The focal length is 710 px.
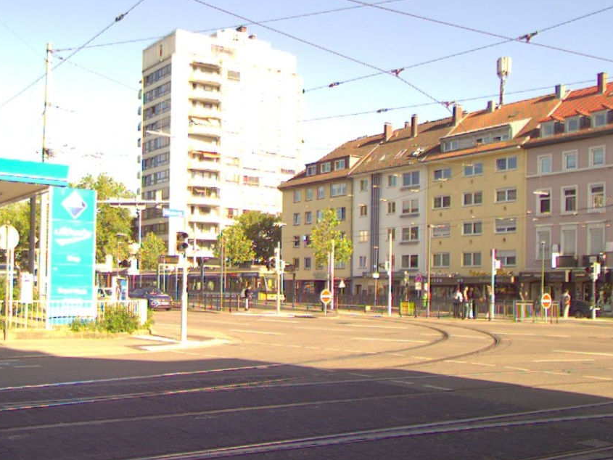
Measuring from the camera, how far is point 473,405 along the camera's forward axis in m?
8.65

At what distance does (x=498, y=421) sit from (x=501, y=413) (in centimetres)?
51

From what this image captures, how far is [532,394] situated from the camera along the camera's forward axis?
32.0ft

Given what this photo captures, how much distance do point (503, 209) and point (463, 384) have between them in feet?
202

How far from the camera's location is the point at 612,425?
309 inches

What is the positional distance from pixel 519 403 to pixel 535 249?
6096cm

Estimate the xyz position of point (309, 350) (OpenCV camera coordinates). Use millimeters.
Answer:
(14, 2451, 15234)

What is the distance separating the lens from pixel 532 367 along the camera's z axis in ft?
43.1

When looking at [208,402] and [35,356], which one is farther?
[35,356]

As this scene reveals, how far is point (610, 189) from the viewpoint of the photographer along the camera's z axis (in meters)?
62.9

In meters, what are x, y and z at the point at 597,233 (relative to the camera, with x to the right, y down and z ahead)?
(22.92, 0.52, 63.50)

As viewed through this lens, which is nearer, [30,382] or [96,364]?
[30,382]

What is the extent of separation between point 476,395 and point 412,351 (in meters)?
5.94

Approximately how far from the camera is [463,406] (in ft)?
28.0

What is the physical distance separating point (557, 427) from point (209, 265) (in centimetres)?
6148

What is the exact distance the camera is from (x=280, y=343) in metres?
17.1

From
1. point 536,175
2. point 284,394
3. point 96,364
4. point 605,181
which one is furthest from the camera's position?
point 536,175

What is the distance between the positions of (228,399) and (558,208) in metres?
61.9

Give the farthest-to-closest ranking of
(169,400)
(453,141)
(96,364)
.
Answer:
(453,141) → (96,364) → (169,400)

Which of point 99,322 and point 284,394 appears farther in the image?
point 99,322

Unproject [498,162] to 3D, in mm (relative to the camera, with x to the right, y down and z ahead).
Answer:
(17691, -6022, 73438)

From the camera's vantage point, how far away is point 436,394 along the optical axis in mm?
9286

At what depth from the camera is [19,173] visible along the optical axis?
72.9 ft
